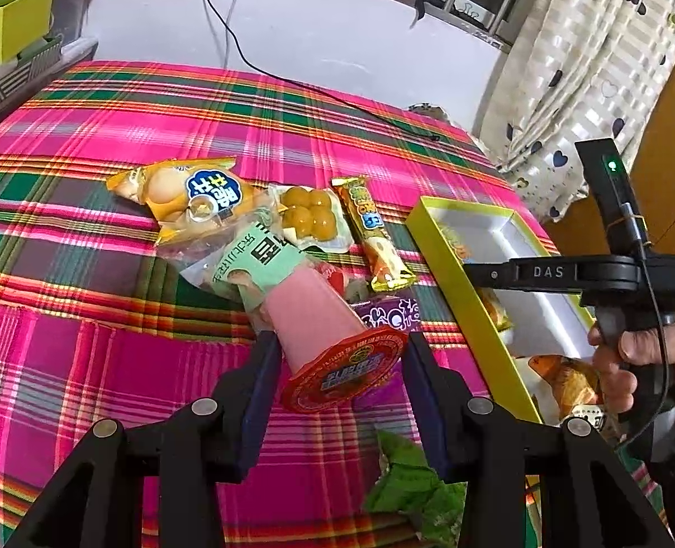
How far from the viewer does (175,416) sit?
0.239 ft

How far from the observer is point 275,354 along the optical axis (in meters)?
0.112

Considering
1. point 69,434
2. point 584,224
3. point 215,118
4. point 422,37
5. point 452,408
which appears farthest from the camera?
point 584,224

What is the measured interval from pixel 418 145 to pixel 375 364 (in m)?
0.449

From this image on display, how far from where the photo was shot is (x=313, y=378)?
105mm

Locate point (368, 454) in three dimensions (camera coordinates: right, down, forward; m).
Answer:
(0.018, 0.104, 0.176)

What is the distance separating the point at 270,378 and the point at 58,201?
0.250m

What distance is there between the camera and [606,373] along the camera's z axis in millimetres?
166

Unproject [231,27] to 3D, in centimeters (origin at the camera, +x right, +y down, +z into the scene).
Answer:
(-23.3, -53.3, 58.0)

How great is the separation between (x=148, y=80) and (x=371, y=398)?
0.500 meters

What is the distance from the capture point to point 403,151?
453mm

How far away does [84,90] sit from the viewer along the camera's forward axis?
1.069 ft

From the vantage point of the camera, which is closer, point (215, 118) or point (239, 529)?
point (239, 529)

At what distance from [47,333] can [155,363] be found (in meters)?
0.076

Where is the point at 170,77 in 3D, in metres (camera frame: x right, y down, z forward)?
(-0.253, -0.291, 0.408)

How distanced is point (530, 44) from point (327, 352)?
0.847m

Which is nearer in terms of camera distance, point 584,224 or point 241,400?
point 241,400

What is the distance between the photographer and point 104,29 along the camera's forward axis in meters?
0.498

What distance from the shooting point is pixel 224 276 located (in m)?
0.171

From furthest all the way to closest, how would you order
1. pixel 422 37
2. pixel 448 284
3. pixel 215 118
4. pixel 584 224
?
pixel 584 224 > pixel 422 37 > pixel 215 118 > pixel 448 284

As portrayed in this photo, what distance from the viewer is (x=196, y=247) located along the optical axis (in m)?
0.188

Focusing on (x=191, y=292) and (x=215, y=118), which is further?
(x=215, y=118)

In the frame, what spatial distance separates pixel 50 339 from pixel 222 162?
0.178 m
